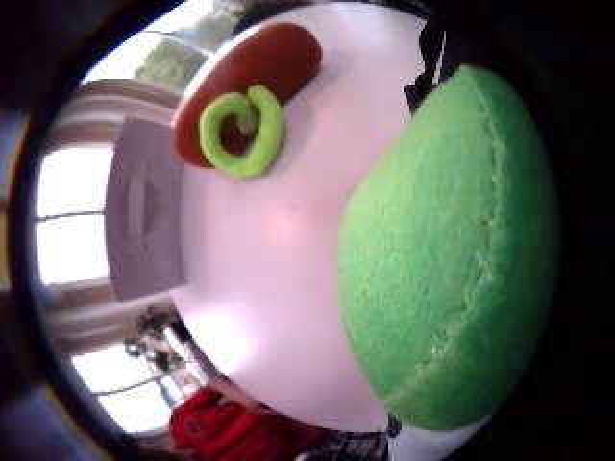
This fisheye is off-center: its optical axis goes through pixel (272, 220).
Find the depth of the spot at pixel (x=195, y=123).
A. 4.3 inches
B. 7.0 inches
A
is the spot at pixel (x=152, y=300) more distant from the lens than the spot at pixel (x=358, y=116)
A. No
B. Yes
B
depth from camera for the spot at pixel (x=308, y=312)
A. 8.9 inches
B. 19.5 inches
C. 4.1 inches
C
